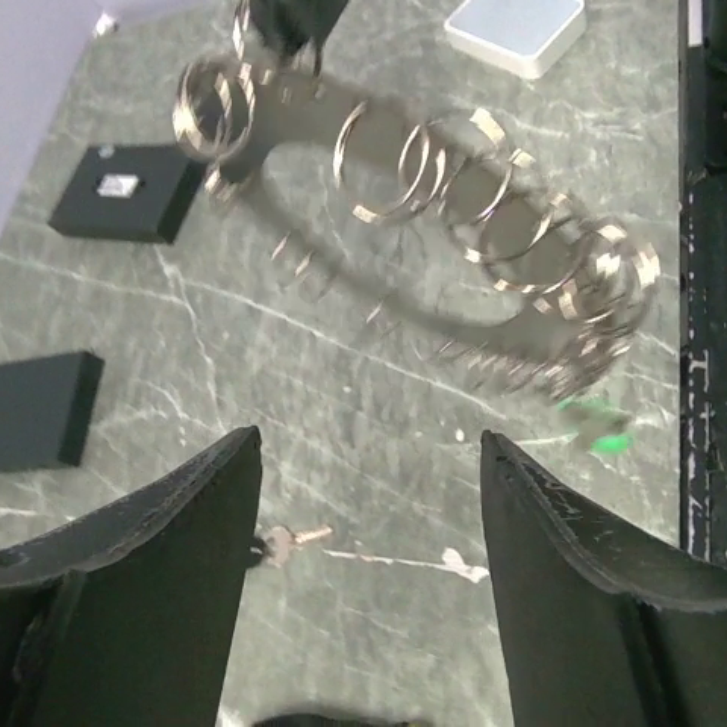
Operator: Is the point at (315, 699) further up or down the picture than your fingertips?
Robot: Down.
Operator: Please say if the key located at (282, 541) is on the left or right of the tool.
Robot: Left.
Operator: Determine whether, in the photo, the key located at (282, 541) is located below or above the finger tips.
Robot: Below.
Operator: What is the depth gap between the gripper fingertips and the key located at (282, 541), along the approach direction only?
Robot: Around 109mm.
